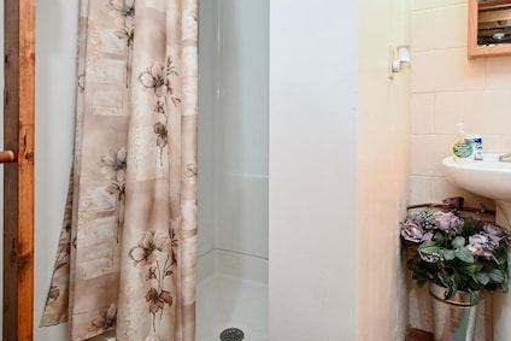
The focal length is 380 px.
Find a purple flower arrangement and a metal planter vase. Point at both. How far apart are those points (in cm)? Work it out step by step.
Purple flower arrangement: at (457, 250), depth ≈ 130.4 cm
Metal planter vase: at (452, 329), depth ≈ 134.9 cm
Offset in the image plane ≈ 29.2 cm
Depth offset = 134.9 − 130.4 = 4.5 cm
Distance = √(offset in the image plane² + depth offset²) = √(29.2² + 4.5²) = 29.5 cm
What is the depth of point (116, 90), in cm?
131.2
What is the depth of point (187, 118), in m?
1.183
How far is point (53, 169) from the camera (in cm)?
132.0
